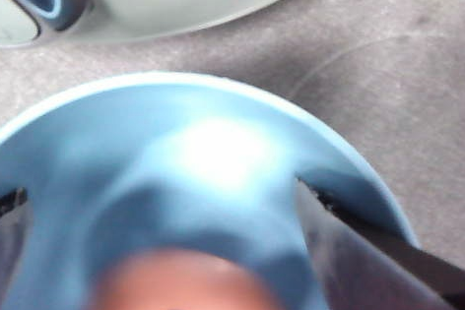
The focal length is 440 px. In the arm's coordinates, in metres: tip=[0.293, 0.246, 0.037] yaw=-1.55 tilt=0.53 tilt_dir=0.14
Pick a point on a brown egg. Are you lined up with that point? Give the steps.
Brown egg: at (179, 304)
Spot straight below the gripper: (169, 199)
Gap right in the picture ≈ 0.003 m
Gap up in the picture ≈ -0.027 m
Picture right, in the arm's axes = (cos(yaw), sin(yaw)) = (cos(-1.55), sin(-1.55)) = (0.021, -1.000)
Picture up, in the arm's axes = (-sin(yaw), cos(yaw)) = (1.000, 0.021)
Move = gap right × picture right + gap up × picture up = 0.003 × (0.021, -1.000) + (-0.027) × (1.000, 0.021) = (-0.027, -0.004) m
New position = tip + move = (0.293, 0.246) + (-0.027, -0.004) = (0.266, 0.242) m
Distance to move = √((-0.027)² + (-0.004)²) = 0.027 m
Lined up (within 0.02 m)? 0.027 ≥ 0.02, so no
